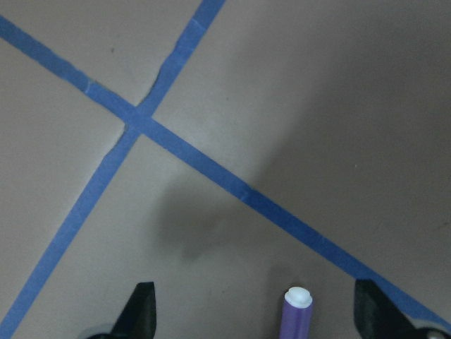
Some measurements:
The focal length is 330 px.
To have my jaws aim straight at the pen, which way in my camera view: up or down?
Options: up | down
down
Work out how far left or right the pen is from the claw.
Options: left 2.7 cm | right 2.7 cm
right 2.7 cm
